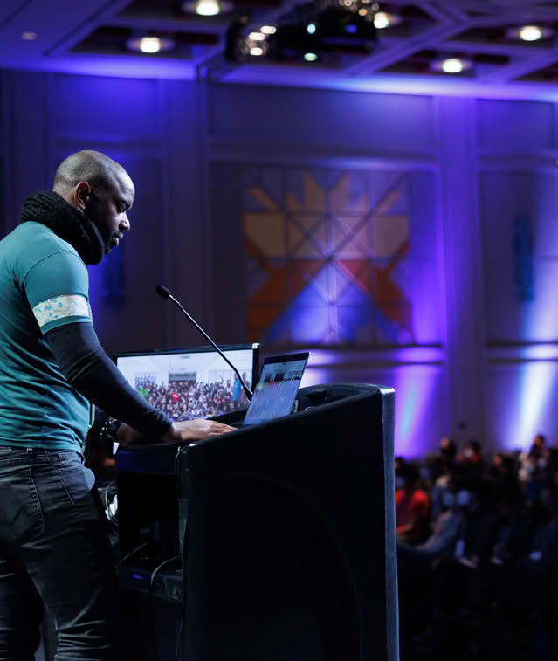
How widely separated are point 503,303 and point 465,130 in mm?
2091

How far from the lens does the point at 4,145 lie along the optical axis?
962 cm

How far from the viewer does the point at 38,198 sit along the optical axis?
1.96 m

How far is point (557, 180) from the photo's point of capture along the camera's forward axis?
12062 mm

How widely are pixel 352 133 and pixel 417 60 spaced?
1.15 meters

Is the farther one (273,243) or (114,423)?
(273,243)

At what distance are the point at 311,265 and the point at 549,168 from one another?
3.45m

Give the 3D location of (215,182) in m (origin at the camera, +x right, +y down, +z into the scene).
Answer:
(-0.68, -1.58, 10.47)

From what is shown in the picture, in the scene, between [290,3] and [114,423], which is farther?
[290,3]

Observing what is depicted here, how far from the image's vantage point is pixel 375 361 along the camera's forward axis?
35.8 ft

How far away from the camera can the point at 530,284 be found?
38.5ft

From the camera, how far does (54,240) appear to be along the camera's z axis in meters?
1.86

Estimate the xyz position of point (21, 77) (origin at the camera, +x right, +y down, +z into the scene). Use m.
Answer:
(-2.57, -2.53, 9.79)

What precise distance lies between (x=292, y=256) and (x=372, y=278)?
0.98 metres

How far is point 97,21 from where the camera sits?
28.0 ft

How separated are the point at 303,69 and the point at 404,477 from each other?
15.1 feet

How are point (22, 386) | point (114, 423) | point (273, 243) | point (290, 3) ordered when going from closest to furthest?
point (22, 386) < point (114, 423) < point (290, 3) < point (273, 243)

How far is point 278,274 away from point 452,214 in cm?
227

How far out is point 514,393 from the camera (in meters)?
11.6

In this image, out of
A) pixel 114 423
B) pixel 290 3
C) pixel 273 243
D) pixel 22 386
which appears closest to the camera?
pixel 22 386

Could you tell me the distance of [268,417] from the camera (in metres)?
1.85

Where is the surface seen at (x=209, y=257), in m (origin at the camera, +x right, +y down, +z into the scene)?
(-0.74, -0.77, 10.34)

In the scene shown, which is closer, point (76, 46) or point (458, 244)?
point (76, 46)
